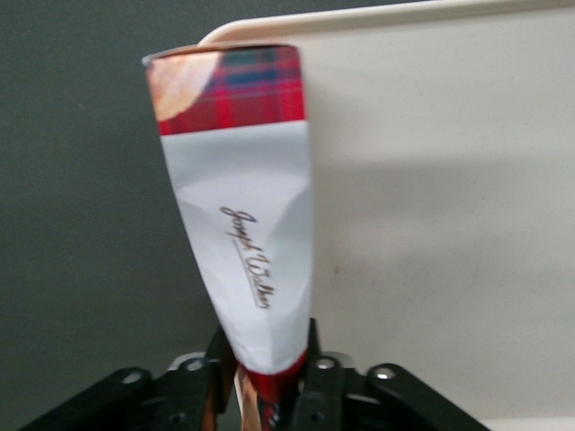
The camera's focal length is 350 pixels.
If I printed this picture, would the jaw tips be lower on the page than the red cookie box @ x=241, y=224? yes
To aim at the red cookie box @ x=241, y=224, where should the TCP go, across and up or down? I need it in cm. 0.2 cm to the left; 6.1 cm up
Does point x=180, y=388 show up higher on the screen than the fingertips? no
